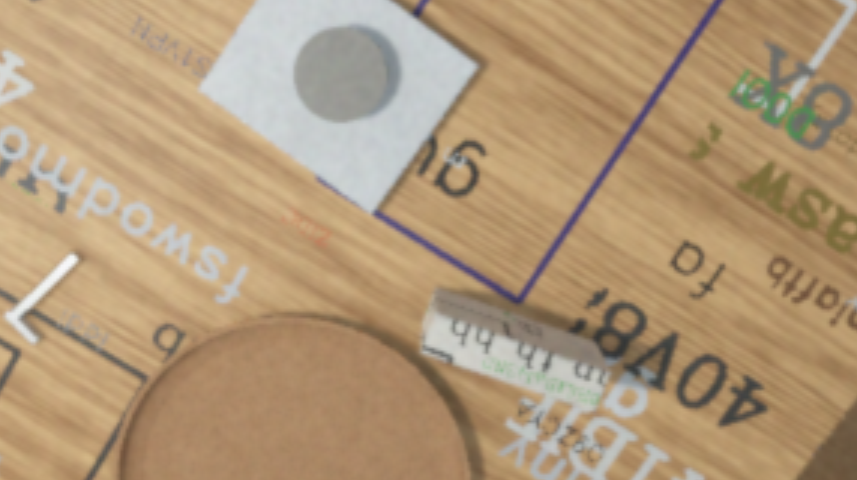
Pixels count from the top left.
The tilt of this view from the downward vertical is 10 degrees.
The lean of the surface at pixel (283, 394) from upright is 90 degrees.
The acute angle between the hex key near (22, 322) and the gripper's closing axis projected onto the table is 43 degrees.
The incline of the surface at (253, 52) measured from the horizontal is 0 degrees.
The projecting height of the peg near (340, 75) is 9 mm.
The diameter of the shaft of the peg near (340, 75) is 31 mm.
